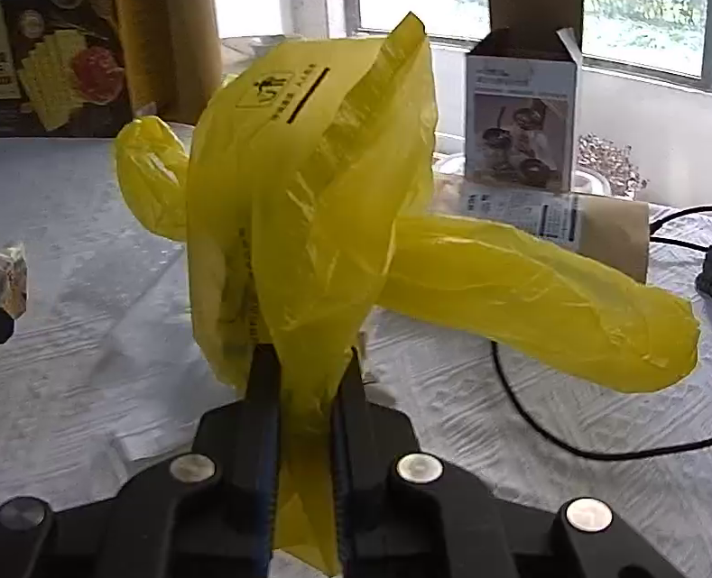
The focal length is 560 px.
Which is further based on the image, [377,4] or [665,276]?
[377,4]

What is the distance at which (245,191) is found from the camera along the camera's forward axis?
111 mm

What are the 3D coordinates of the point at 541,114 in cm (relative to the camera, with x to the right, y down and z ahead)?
(14.9, -13.3, 40.3)

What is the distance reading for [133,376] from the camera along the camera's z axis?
0.321 m

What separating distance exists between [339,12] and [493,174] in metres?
2.066

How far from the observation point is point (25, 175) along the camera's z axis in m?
0.582

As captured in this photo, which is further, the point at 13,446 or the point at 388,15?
the point at 388,15

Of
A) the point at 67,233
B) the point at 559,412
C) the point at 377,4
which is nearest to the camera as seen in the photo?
the point at 559,412

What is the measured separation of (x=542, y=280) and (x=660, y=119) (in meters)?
1.930

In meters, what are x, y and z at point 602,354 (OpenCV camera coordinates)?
(0.063, 0.018, 0.131)

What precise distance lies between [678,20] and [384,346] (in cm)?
199.0

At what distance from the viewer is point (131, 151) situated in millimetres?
181

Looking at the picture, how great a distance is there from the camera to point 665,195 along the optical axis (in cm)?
171.2

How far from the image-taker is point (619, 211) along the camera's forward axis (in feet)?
1.157

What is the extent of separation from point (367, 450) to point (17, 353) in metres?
0.343

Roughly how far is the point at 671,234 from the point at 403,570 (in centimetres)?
44.3

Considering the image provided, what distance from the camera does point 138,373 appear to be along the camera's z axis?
0.323m

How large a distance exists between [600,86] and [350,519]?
6.738 feet

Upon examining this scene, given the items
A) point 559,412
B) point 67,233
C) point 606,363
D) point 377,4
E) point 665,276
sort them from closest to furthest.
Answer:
point 606,363 → point 559,412 → point 665,276 → point 67,233 → point 377,4

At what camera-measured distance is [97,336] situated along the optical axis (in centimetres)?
35.2

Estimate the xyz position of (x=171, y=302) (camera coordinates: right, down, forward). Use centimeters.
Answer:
(-13.2, 1.2, 38.3)

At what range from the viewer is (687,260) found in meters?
0.389

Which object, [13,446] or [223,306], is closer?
[223,306]
